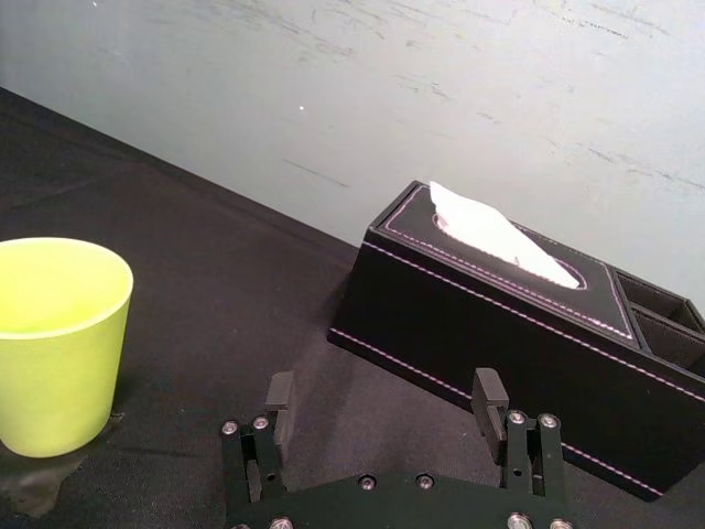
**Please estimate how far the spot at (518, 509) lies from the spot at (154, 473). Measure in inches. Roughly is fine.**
7 in.

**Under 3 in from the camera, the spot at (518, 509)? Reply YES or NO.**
NO.

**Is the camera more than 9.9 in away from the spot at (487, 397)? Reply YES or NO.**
NO.

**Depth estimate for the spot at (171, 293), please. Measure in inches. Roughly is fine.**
12 in.

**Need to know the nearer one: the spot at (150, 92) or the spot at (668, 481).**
The spot at (668, 481).

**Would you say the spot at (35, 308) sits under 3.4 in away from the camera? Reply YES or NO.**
NO.

